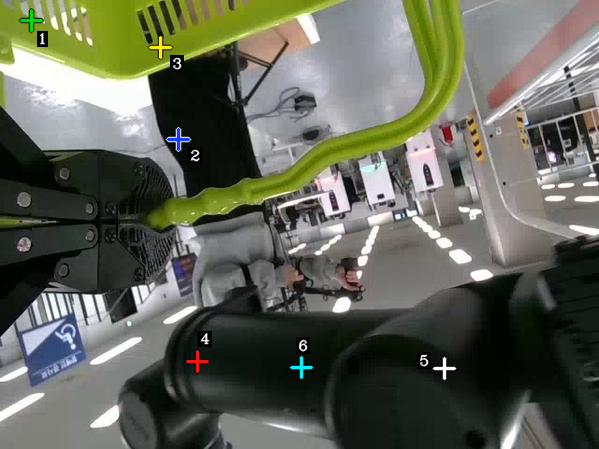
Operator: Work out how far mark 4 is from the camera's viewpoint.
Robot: around 274 mm
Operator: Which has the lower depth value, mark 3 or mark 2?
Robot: mark 3
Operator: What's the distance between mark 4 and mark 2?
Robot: around 1347 mm
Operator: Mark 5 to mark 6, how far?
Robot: around 102 mm
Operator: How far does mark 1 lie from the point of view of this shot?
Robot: around 278 mm
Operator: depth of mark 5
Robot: around 156 mm
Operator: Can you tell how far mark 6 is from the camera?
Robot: around 233 mm
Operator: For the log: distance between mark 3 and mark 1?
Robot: around 114 mm
